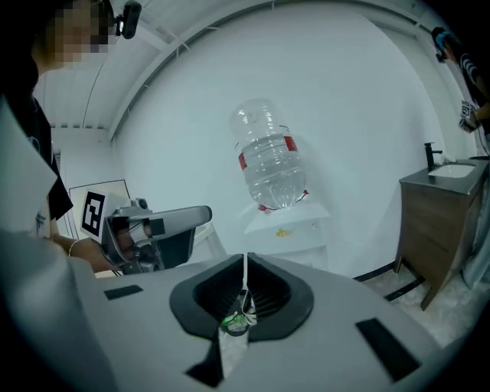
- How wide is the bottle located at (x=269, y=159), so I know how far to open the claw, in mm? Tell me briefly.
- 220 millimeters, roughly.
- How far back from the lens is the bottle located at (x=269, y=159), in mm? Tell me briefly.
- Roughly 394 millimeters.
